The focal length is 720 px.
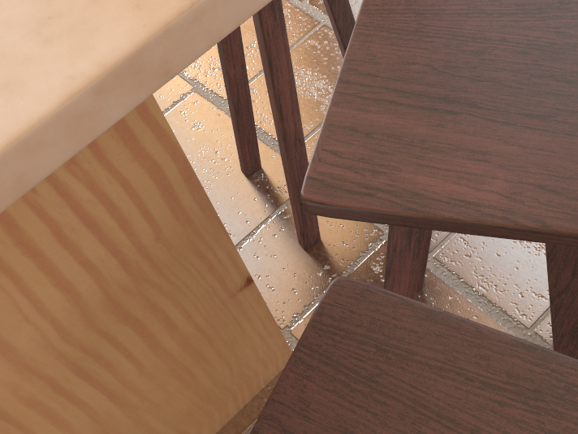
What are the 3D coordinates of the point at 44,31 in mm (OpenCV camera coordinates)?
(-161, -122, 485)

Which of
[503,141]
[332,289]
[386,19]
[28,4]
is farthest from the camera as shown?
[386,19]

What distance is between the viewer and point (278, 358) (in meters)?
1.63

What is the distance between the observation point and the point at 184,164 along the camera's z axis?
3.50 feet

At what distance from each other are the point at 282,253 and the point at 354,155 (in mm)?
984

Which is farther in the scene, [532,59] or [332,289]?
[532,59]

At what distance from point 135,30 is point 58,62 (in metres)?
0.05

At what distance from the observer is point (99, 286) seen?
1.09m

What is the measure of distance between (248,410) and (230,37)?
84cm

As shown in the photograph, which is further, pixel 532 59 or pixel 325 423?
pixel 532 59

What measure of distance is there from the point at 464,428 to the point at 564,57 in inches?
19.4

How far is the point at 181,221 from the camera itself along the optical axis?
1.13m

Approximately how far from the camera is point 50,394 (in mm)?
1151

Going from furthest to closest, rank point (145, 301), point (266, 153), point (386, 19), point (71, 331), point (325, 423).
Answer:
point (266, 153) → point (145, 301) → point (71, 331) → point (386, 19) → point (325, 423)

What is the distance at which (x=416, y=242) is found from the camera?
102cm

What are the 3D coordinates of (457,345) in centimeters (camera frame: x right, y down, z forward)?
(17, 13, 72)

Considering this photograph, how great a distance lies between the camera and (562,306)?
1041 mm

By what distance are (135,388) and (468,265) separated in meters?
0.84

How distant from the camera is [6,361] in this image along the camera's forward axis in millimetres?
1042

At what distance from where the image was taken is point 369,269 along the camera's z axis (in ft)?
5.81

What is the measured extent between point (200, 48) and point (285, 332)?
51.0 inches

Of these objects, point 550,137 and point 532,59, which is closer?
point 550,137

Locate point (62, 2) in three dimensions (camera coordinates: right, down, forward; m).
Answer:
(-0.15, -0.14, 0.50)
